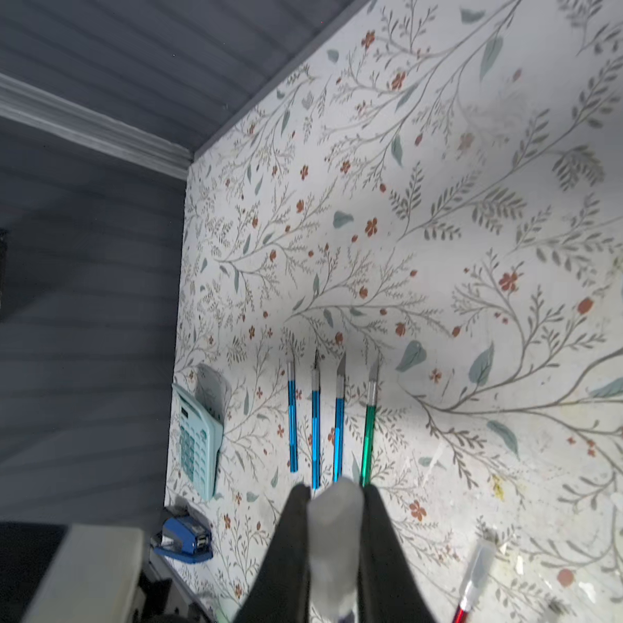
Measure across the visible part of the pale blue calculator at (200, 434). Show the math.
True size ≈ 14.6 cm
Edges: (197, 399), (206, 500)
Apparent size = sqrt((206 - 197)^2 + (500 - 399)^2) = 101 px
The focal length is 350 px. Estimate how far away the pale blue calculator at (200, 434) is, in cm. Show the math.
Distance = focal length * true size / apparent size = 350 * 14.6 / 101 = 50.6 cm
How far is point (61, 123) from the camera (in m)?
0.615
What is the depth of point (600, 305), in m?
0.207
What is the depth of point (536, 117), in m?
0.244
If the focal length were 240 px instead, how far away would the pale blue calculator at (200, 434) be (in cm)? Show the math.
Distance = focal length * true size / apparent size = 240 * 14.6 / 101 = 34.7 cm
